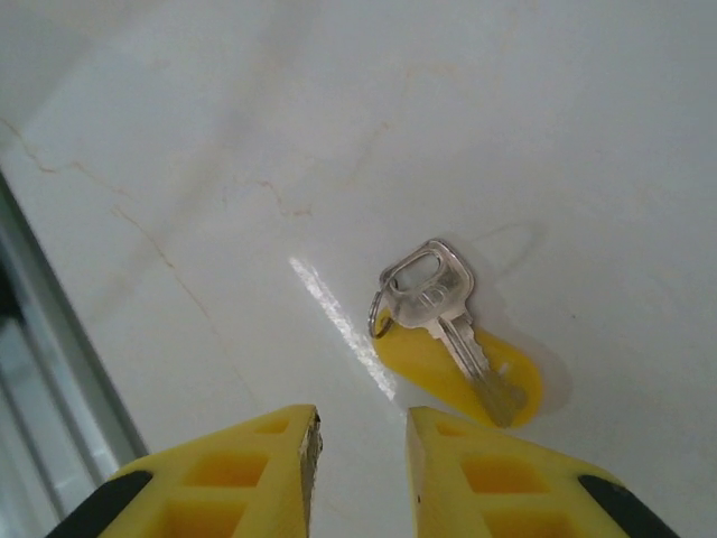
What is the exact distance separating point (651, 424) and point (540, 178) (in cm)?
6.5

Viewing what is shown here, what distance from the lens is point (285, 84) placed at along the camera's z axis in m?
0.144

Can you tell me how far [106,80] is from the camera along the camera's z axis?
0.578ft

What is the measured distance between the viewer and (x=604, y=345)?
10.8 centimetres

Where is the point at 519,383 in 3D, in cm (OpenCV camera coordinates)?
(4.2, 3.0, 11.4)

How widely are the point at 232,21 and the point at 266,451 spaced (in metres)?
0.144

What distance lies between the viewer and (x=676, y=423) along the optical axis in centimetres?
10.2

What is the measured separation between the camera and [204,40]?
6.17 inches

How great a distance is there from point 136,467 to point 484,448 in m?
0.055

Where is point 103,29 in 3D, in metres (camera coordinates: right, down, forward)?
(-0.103, -0.097, 0.177)

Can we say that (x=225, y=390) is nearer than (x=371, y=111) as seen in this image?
No

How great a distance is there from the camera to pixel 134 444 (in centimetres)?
17.3

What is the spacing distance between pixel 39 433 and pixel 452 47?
0.223 metres

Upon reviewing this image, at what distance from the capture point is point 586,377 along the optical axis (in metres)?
0.109

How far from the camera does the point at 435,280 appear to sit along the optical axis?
4.85 inches

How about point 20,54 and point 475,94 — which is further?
point 20,54

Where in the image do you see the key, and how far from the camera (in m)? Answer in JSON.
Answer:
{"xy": [439, 302], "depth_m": 0.122}

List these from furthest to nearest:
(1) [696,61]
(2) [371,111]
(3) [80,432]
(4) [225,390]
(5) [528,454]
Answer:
(3) [80,432] > (4) [225,390] > (2) [371,111] > (1) [696,61] > (5) [528,454]
